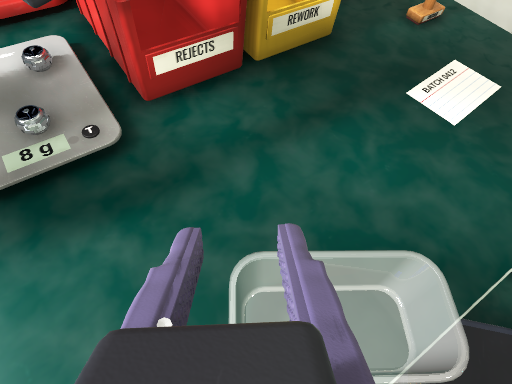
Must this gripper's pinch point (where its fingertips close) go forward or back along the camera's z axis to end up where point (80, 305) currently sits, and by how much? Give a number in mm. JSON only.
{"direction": "forward", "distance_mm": 115}

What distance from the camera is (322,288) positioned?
0.361 feet

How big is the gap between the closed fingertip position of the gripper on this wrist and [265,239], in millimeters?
162

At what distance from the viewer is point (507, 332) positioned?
779 millimetres

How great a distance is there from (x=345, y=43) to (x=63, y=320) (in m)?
0.504

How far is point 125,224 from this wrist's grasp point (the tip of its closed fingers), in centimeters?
19.8

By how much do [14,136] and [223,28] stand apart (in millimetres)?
257

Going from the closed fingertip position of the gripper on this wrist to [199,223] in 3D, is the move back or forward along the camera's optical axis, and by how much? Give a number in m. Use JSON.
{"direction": "forward", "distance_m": 0.165}

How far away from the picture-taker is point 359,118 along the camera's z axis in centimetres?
42.8

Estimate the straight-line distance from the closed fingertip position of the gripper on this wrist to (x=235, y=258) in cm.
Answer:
15.2

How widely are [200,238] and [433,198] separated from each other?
0.991 feet

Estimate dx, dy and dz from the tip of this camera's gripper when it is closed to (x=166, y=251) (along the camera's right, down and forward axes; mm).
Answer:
(-75, 31, 147)

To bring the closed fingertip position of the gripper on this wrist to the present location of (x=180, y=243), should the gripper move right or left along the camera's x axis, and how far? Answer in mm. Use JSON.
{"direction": "left", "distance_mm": 25}

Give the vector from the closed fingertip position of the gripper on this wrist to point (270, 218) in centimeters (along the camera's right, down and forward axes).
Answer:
(2.2, 0.2, 17.3)

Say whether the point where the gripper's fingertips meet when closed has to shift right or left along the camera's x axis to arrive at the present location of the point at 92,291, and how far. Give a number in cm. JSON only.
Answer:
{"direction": "left", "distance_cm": 13.2}

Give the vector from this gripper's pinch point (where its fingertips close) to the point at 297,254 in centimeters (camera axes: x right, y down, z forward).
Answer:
(2.4, 0.0, -3.4)

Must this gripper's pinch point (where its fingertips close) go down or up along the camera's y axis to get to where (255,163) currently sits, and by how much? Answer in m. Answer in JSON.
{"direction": "up", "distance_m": 0.056}

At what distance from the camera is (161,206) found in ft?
1.112

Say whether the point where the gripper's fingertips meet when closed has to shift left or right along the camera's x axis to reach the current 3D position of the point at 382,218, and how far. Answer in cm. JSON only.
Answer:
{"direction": "right", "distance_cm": 13.8}

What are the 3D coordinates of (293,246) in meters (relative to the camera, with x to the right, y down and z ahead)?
(0.016, 0.023, 0.140)
